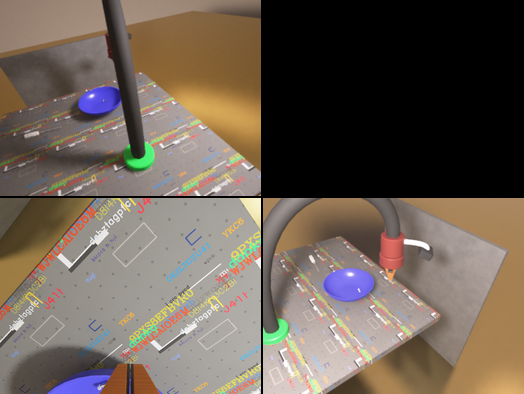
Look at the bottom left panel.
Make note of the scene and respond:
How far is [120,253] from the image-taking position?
0.21 m

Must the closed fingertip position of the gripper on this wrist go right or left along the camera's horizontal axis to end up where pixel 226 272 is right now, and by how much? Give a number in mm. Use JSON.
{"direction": "right", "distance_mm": 110}

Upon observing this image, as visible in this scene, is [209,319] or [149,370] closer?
[209,319]

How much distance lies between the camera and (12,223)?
2.656ft

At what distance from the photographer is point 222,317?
237mm

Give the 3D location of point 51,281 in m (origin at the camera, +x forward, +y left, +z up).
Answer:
(0.222, 0.093, 0.017)

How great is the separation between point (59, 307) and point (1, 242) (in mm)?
815

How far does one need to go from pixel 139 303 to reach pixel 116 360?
9.1cm

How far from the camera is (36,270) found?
217 millimetres

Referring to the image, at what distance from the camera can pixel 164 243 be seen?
205 millimetres

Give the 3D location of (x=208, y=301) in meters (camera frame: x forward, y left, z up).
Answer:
(0.230, -0.094, -0.006)

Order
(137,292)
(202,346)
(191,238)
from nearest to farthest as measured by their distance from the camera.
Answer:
1. (191,238)
2. (137,292)
3. (202,346)

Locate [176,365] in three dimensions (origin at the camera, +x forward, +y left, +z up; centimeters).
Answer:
(26.5, -6.4, -9.8)

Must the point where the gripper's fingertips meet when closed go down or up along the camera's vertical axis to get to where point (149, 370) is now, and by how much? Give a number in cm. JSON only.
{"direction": "down", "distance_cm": 5.6}

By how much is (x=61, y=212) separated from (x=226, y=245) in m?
0.77

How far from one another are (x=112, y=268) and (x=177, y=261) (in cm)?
7.3

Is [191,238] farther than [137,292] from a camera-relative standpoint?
No

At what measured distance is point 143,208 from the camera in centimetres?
19.3

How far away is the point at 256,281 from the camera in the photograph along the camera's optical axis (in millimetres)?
220

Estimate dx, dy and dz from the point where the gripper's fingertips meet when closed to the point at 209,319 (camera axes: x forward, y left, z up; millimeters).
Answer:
(104, -100, 21)

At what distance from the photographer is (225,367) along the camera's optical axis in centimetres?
26.6

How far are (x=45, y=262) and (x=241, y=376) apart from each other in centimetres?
30.3

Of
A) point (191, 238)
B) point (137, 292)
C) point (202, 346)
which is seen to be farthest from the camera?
point (202, 346)

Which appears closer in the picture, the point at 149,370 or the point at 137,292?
the point at 137,292

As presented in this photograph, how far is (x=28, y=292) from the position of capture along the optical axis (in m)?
0.23

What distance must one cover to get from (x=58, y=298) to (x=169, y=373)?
0.18 meters

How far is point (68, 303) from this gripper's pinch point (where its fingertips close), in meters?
0.13
